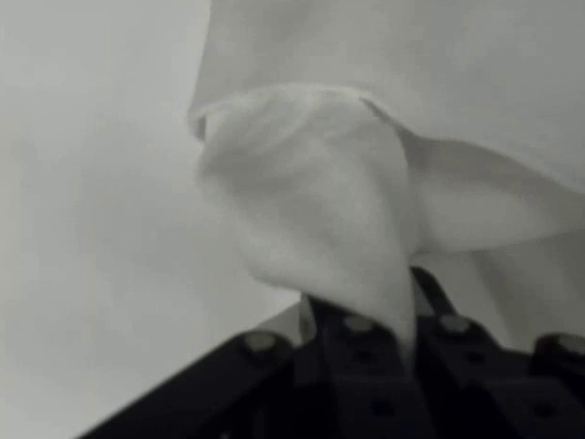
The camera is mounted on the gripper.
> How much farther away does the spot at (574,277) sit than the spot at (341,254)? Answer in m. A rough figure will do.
Roughly 0.14 m
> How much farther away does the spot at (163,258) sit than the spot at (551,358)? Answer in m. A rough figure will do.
Roughly 0.21 m
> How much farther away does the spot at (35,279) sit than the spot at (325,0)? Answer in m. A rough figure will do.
Roughly 0.17 m
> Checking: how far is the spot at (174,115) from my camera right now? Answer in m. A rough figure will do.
Roughly 0.32 m
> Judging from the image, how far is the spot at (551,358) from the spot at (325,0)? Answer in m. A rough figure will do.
Roughly 0.10 m
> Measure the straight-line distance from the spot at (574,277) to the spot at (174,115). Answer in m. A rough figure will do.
Roughly 0.19 m
